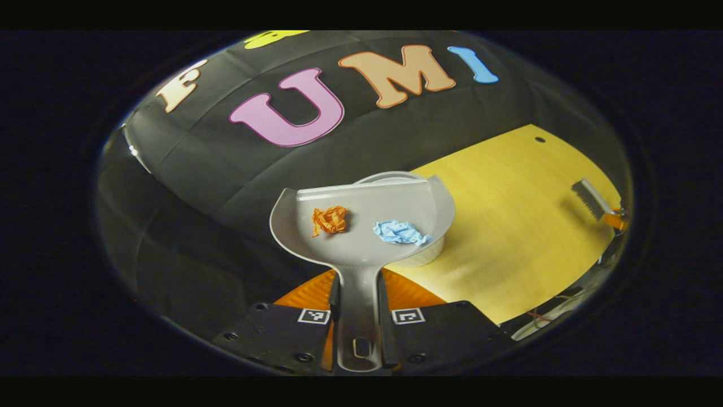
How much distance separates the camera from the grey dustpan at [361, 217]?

18.4 centimetres or so.

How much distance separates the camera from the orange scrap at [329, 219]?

18.0 centimetres or so.

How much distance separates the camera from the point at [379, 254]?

15.7 centimetres or so.

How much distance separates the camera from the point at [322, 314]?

6.7 centimetres or so.

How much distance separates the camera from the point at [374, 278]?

11.0 centimetres or so.

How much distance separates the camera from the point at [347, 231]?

17.6 centimetres or so.

